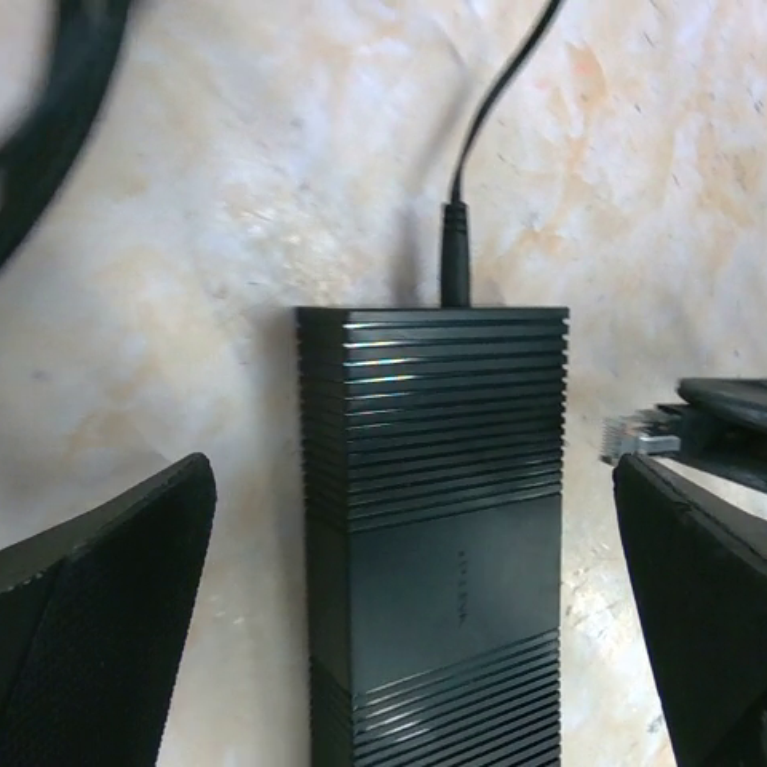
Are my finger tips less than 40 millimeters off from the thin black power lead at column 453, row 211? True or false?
false
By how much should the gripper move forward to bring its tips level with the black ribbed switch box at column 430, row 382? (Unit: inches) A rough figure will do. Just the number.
1
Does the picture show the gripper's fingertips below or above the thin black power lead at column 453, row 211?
below
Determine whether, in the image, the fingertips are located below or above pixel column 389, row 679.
above
